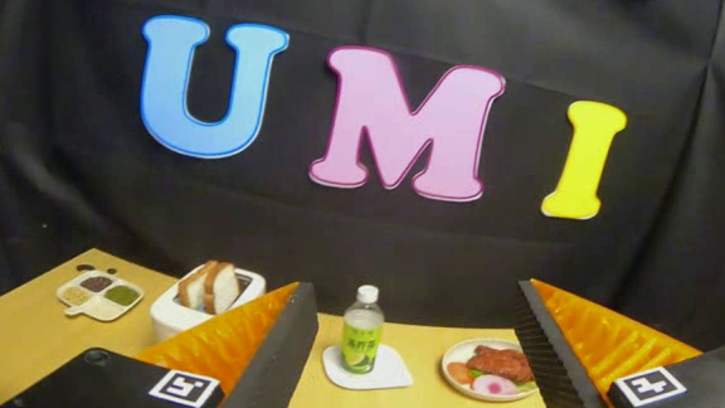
- estimated depth of the spot at pixel [144, 339]: 25 inches
- deeper of the spot at pixel [551, 54] and the spot at pixel [184, 171]: the spot at pixel [184, 171]
- farther from viewpoint the spot at pixel [433, 45] vs the spot at pixel [171, 266]: the spot at pixel [171, 266]
- distance from camera to the spot at pixel [121, 169]: 33 inches
- the spot at pixel [453, 17] distance from viewpoint: 27 inches
- distance from the spot at pixel [433, 45] to the spot at pixel [144, 339]: 33 inches
- straight-line distance the spot at pixel [453, 17] to the spot at pixel [551, 54]: 9 inches
